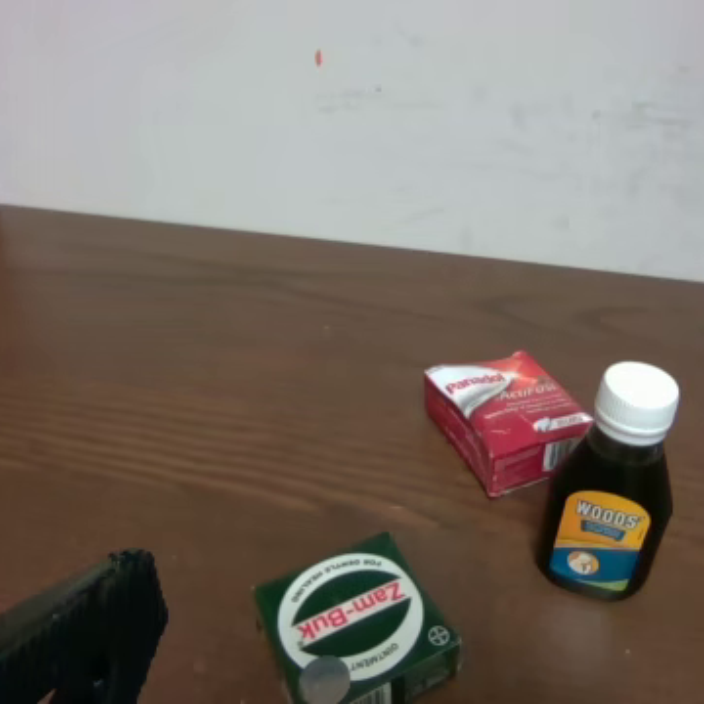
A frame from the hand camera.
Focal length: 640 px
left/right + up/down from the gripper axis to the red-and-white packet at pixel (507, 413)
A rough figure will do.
Move the gripper 3 cm to the right and 11 cm down.
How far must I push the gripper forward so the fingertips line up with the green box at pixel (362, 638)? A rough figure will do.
The green box at pixel (362, 638): 10 cm.
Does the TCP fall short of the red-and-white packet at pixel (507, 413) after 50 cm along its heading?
Nope.
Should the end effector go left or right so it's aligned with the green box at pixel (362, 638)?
I'm going with left.
